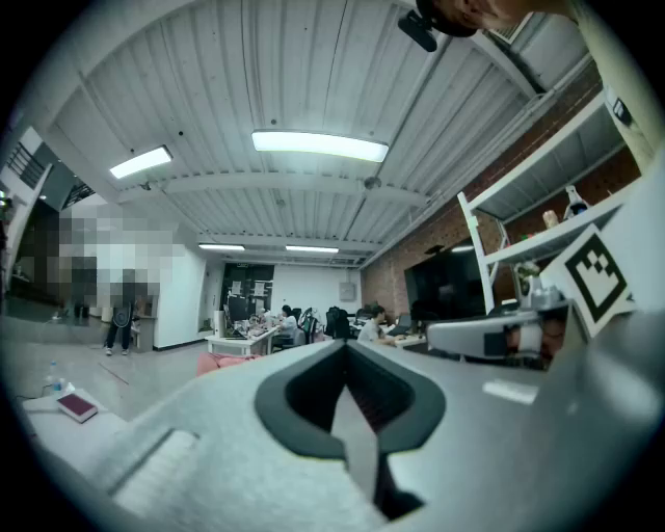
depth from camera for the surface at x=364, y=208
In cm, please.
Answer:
About 285.2 centimetres from the camera.
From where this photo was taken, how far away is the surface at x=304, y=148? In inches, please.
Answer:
The surface at x=304, y=148 sits about 49.3 inches away.
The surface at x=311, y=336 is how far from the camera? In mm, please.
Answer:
Close to 2126 millimetres.
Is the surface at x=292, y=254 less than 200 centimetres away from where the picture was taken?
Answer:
no
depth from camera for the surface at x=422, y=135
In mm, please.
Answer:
It's roughly 1404 millimetres from the lens.
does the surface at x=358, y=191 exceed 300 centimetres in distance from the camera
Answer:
no
